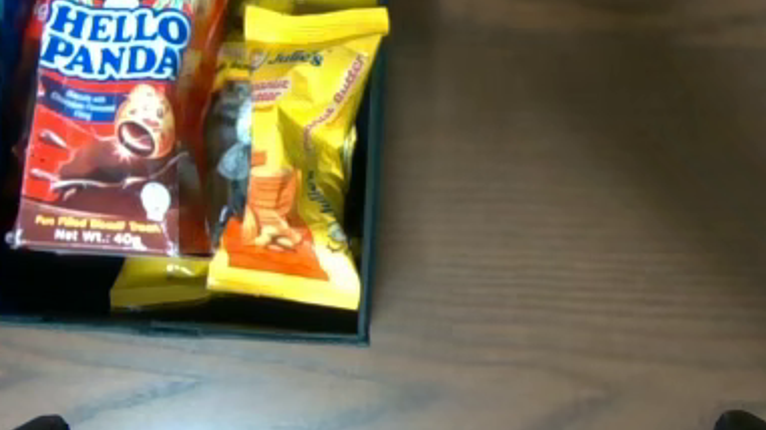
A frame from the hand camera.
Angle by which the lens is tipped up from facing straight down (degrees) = 6
